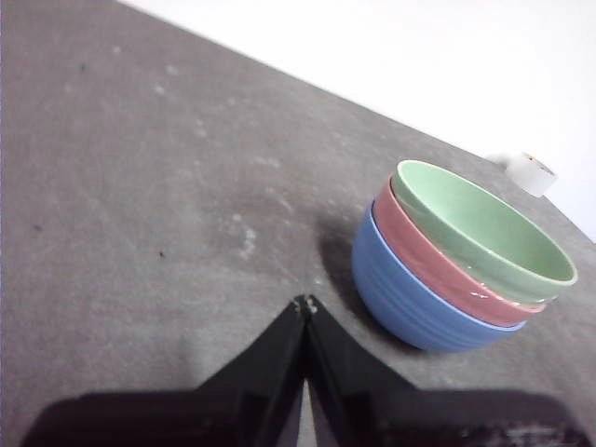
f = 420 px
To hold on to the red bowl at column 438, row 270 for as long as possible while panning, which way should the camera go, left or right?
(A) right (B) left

A

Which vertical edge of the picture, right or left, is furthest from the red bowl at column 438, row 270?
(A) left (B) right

A

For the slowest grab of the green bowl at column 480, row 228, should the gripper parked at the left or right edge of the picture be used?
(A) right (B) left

B

